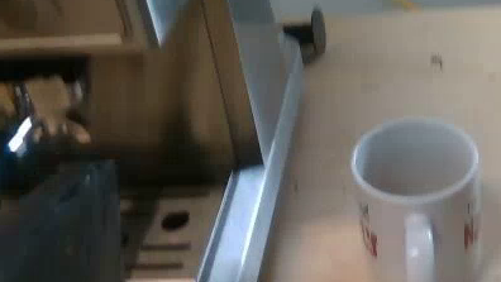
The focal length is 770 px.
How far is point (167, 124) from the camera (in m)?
0.550
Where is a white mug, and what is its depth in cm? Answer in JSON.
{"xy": [416, 165], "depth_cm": 53.0}
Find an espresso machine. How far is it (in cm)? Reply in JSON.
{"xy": [99, 28], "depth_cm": 37.9}
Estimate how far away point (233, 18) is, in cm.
51.4
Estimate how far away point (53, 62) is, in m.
0.458
